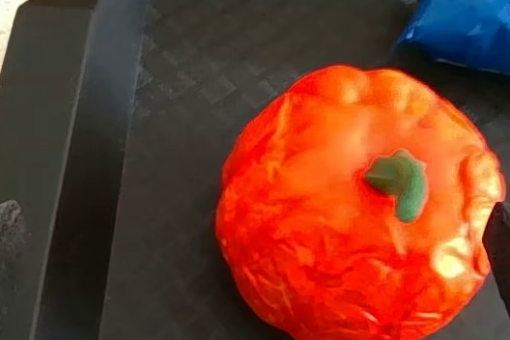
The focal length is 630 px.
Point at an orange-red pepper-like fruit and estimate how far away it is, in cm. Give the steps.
Position in the image: (360, 176)
Edge pixels: (257, 314), (460, 111)
Apparent span = √((460 − 257)² + (314 − 111)²) = 287 px
Real span ≈ 7.9 cm
Depth = focal length × real span ÷ apparent span = 630 × 7.9 ÷ 287 = 17.3 cm
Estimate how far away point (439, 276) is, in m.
0.155
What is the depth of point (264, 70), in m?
0.242
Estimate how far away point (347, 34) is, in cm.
25.2
